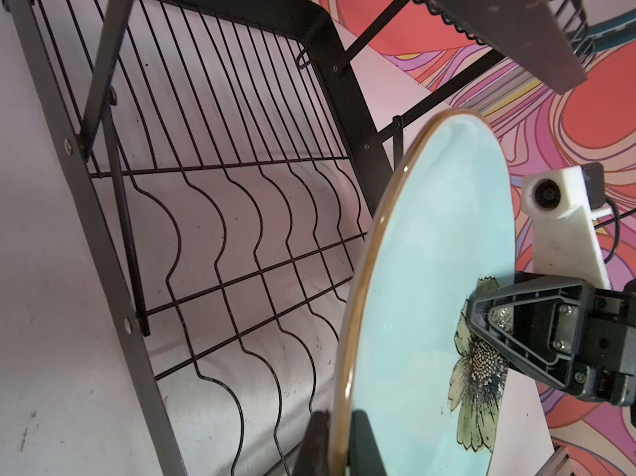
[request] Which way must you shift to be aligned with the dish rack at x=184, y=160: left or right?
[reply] Left
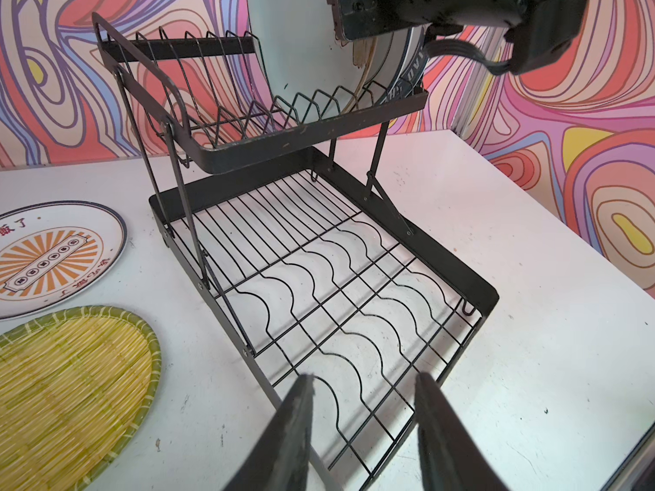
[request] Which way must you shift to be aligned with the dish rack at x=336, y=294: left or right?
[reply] Left
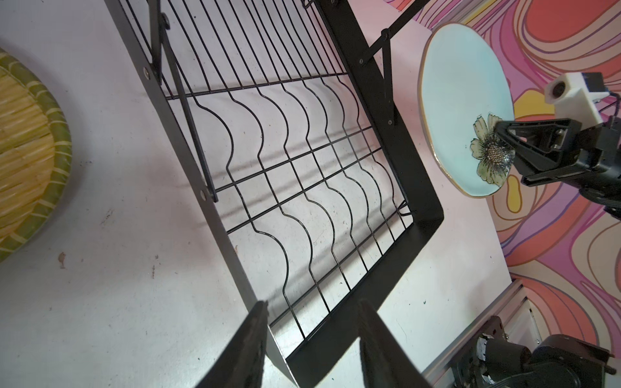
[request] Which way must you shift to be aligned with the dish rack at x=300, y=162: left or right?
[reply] Left
